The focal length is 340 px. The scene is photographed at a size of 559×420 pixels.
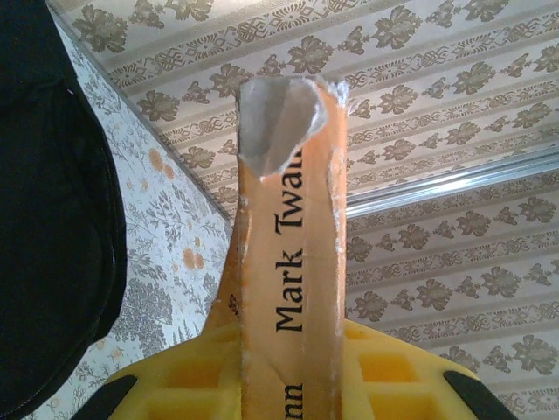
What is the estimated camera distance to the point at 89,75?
458 millimetres

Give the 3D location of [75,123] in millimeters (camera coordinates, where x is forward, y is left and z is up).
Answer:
(303, 186, 78)

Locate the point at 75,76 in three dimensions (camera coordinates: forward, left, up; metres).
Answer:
(0.302, 0.186, 0.120)

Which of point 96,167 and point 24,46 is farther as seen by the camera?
point 96,167

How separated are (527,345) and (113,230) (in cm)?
73.4

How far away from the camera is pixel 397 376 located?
72 millimetres

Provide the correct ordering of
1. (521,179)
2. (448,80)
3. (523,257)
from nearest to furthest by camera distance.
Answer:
(448,80)
(523,257)
(521,179)

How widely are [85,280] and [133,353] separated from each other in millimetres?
197

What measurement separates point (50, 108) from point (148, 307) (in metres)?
0.287

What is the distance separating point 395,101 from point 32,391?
645 millimetres

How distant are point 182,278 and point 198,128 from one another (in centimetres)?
27.8

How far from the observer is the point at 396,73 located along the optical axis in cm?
58.2

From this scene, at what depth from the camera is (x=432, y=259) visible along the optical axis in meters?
0.760

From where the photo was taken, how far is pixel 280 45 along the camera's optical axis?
0.521 metres

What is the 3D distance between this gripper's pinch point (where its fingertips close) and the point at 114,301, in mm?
245

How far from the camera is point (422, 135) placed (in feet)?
2.336

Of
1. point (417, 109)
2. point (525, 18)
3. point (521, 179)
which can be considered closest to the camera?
point (525, 18)

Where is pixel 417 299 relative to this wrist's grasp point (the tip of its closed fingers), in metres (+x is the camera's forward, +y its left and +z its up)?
(0.633, -0.287, -0.156)

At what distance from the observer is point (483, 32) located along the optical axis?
1.756ft

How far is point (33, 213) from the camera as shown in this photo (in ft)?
0.856

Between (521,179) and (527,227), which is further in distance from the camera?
(521,179)

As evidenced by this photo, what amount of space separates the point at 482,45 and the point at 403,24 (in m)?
0.151

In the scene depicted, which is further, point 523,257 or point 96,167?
point 523,257

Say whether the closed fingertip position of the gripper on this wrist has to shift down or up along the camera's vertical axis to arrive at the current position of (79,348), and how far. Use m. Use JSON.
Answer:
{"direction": "down", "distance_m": 0.051}

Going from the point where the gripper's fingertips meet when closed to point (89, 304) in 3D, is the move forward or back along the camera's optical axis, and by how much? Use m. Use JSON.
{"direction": "forward", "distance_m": 0.156}

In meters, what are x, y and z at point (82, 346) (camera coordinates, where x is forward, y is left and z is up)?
(0.212, 0.126, -0.085)

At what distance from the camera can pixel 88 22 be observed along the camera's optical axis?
0.464 meters
